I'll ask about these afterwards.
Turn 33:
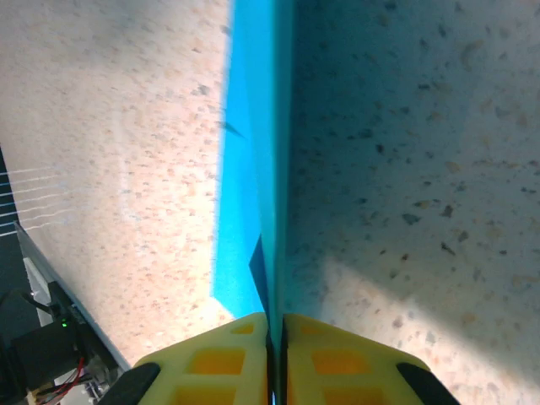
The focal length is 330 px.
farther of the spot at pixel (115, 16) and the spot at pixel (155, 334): The spot at pixel (155, 334).
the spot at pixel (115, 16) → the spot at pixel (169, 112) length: 2.6 inches.
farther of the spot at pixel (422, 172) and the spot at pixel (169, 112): The spot at pixel (169, 112).
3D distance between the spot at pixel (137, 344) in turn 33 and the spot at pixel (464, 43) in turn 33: 12.0 inches.
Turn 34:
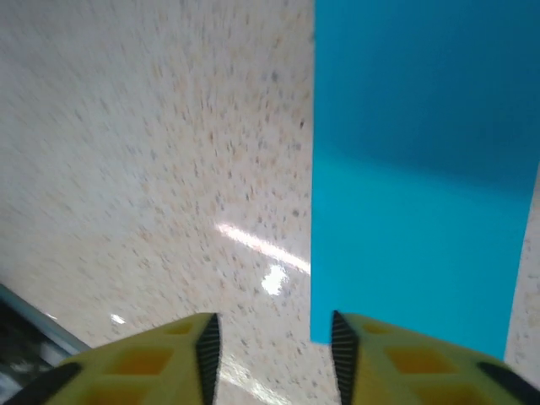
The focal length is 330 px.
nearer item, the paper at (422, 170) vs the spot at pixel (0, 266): The paper at (422, 170).
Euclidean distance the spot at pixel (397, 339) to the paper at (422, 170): 4.1 inches.
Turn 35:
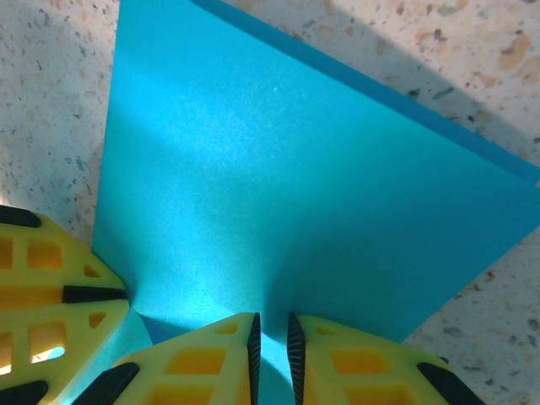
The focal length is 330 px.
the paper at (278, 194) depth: 3.1 inches.
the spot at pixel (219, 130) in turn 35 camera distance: 3.2 inches.
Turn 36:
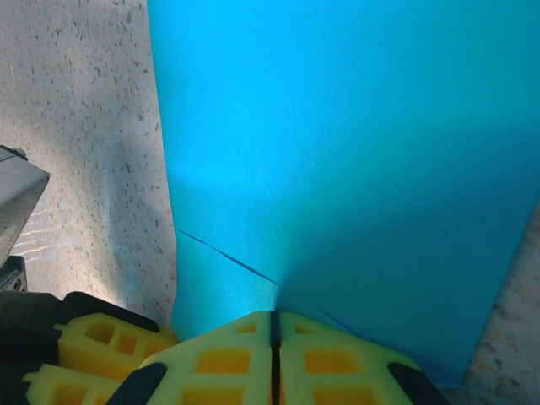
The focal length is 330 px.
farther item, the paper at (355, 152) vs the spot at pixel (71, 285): The spot at pixel (71, 285).
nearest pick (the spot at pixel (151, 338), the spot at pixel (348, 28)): The spot at pixel (348, 28).
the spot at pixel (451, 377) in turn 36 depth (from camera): 2.5 inches.
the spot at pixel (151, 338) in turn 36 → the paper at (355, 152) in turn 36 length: 4.5 inches.
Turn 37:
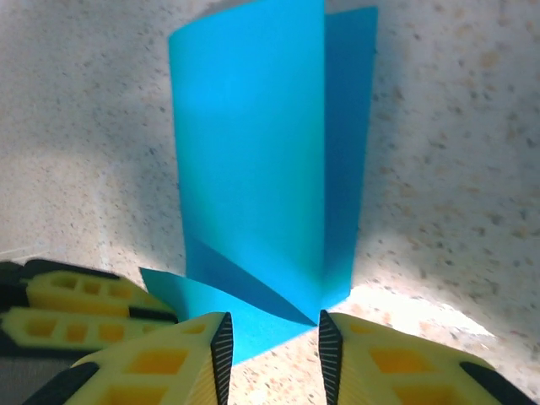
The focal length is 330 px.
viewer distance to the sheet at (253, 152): 5.3 inches.
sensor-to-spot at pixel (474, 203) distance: 3.7 inches.
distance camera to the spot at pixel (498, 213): 3.5 inches.
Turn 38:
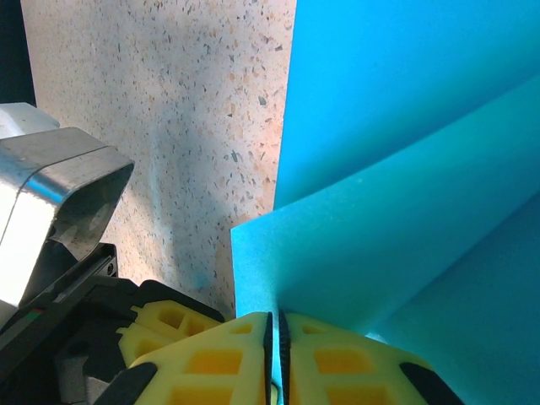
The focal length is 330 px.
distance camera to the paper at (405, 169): 2.6 inches.
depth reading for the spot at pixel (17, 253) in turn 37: 17.3 inches.
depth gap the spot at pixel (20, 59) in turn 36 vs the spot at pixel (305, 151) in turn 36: 6.0 inches.
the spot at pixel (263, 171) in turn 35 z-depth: 3.1 inches.
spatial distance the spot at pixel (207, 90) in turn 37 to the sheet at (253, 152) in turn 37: 1.5 inches.
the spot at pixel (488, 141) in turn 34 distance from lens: 5.6 inches.
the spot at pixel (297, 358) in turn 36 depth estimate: 2.5 inches.
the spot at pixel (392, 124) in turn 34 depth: 6.2 inches.
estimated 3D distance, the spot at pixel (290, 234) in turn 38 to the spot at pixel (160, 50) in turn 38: 5.2 inches.
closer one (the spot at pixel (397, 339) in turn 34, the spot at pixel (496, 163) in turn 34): The spot at pixel (397, 339) in turn 34.
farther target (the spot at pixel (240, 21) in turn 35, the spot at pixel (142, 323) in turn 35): The spot at pixel (142, 323) in turn 35.
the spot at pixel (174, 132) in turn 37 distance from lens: 6.9 inches.
